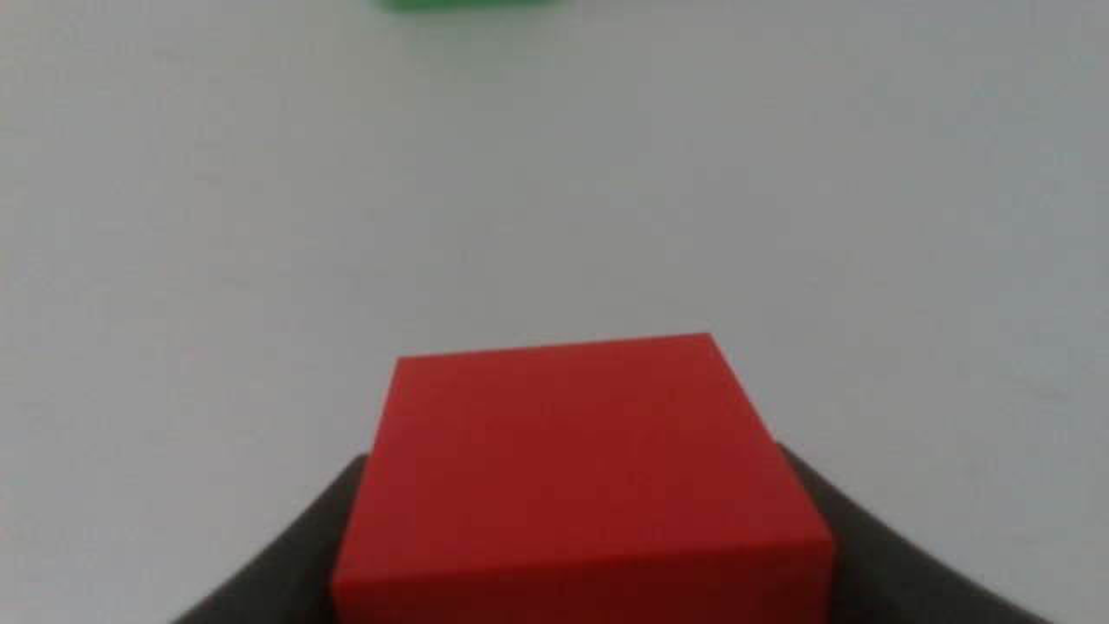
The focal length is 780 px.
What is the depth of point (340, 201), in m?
0.236
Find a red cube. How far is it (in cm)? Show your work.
Position in the image: (581, 468)
Edges: (363, 479), (797, 479)
Size in the image = 797 − 363 = 434 px
Physical size ≈ 5.7 cm
Depth = focal length × physical size / size in the image = 780 × 5.7 / 434 = 10.2 cm
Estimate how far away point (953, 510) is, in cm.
25.6
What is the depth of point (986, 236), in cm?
25.1
